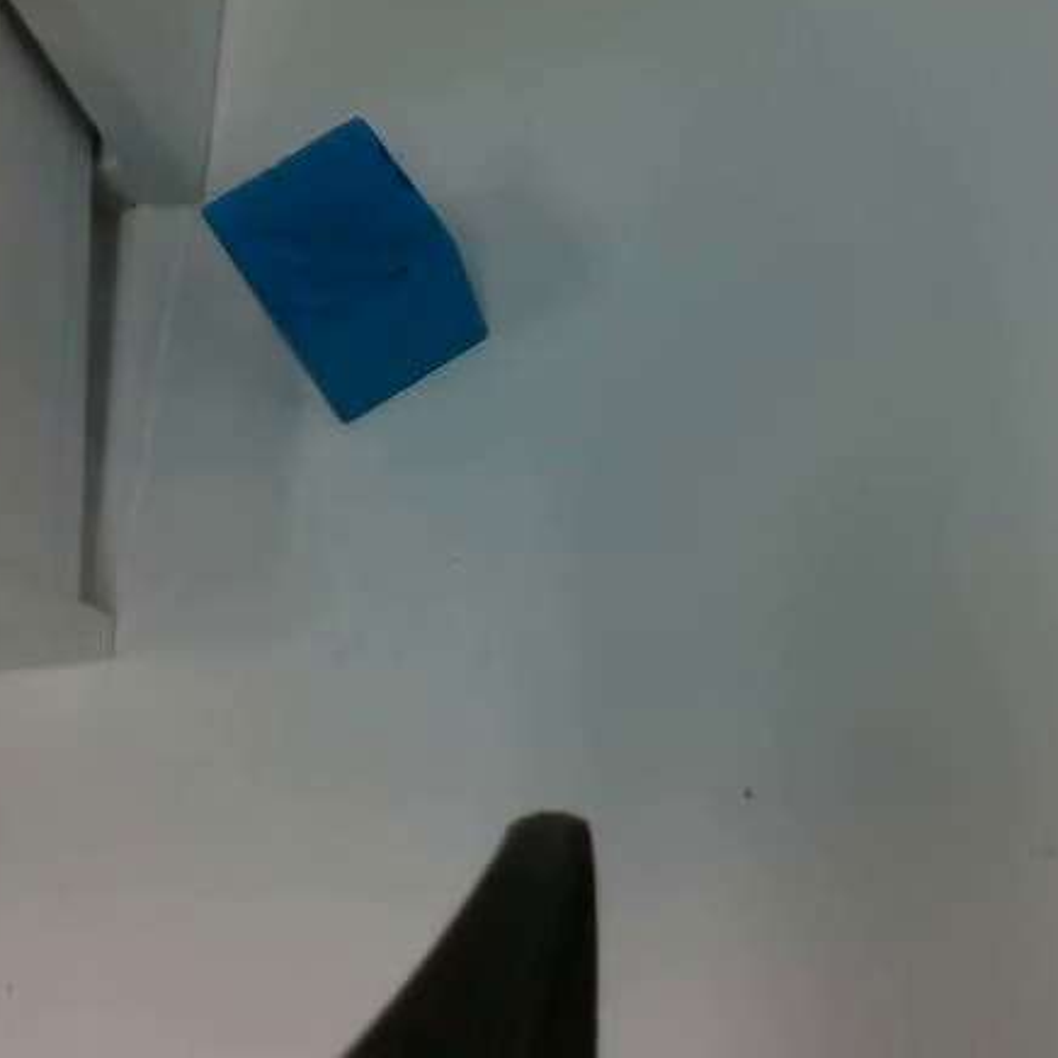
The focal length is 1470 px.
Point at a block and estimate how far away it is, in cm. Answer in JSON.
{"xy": [343, 268], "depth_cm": 37.7}
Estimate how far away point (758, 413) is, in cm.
41.4
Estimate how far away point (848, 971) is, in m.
0.36
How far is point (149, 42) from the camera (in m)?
0.41
